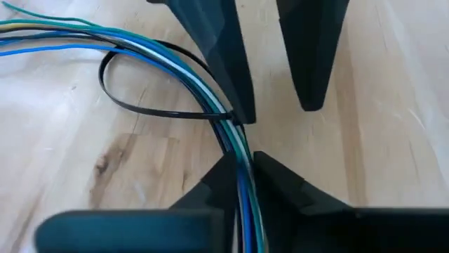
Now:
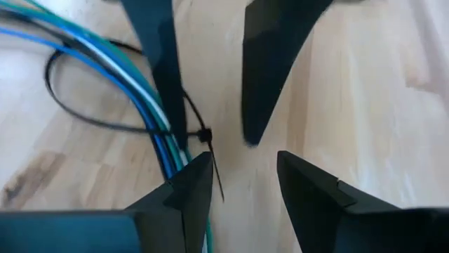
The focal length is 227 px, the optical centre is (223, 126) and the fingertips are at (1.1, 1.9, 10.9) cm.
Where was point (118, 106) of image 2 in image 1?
[171, 93]
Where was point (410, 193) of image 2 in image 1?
out of view
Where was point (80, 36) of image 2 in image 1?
[128, 39]
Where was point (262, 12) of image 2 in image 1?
out of view
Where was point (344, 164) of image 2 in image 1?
[403, 107]
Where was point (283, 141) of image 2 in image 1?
[334, 100]
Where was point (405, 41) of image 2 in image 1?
out of view
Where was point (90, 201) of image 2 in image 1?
[165, 168]
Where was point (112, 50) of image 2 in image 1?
[159, 47]
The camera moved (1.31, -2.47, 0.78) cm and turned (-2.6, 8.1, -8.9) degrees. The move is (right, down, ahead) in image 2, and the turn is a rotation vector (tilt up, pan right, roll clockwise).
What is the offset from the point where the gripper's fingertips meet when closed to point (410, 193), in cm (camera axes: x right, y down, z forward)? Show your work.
Match in image 1: out of view, so can't triangulate
Estimated depth ≈ 13.0 cm
Right of the camera ≈ 10.9 cm
Down from the camera ≈ 3.9 cm
Offset = (right, down, depth) - fingertips = (10.9, 3.9, 13.0) - (1.1, 1.9, 10.9) = (9.8, 2.0, 2.1) cm
If I closed now, would that point be between the fingertips? no
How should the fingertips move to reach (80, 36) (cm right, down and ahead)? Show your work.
Match in image 1: (128, 39)
Lens distortion: small
With the camera's turn undone = (128, 39) rotated by (2.6, -8.1, 8.9) degrees = (103, 3)
Shift in y = 3 - 36 = -33 px
Pixels from centre = 3 - 126 = -123 px
Depth = (focal length * move down - pixels from centre * move ahead) / shift = (227 * (-2.47) - (-123) * 0.78) / (-33) = (-560.69 - (-95.94)) / (-33) = -464.75 / (-33) = 14.1 cm
Right of the camera ≈ -9.0 cm
Down from the camera ≈ -5.7 cm
Offset = (right, down, depth) - fingertips = (-9.0, -5.7, 14.1) - (1.1, 1.9, 10.9) = (-10.1, -7.6, 3.2) cm
If I closed now, would that point be between the fingertips? no
